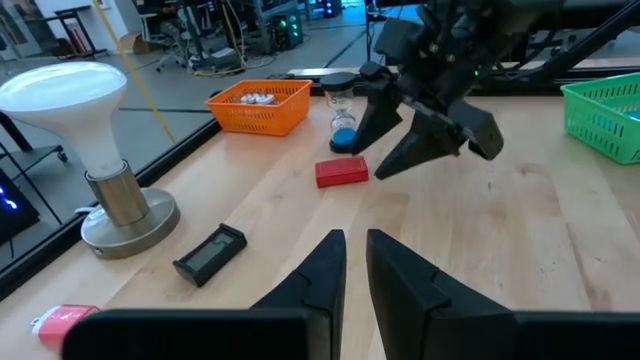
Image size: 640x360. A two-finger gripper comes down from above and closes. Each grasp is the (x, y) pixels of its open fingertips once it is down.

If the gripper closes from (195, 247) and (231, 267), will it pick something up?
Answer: Yes

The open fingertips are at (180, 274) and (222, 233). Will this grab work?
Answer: No

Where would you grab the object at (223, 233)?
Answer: [[196, 239], [233, 275]]

